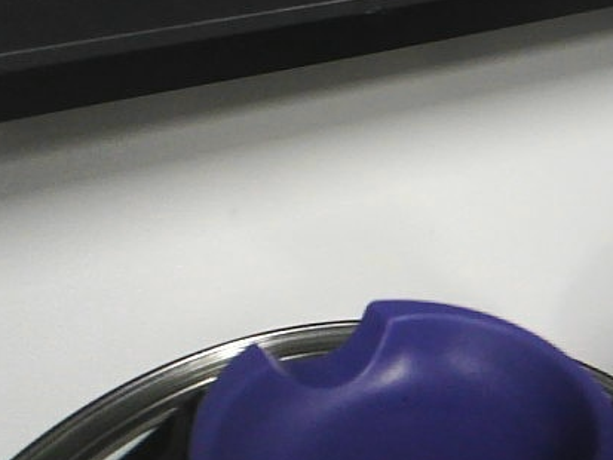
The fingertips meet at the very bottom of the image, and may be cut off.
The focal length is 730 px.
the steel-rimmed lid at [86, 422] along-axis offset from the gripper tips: 1.6 inches
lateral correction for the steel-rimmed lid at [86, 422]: left
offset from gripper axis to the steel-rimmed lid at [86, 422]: left 2.8 inches, then down 0.9 inches
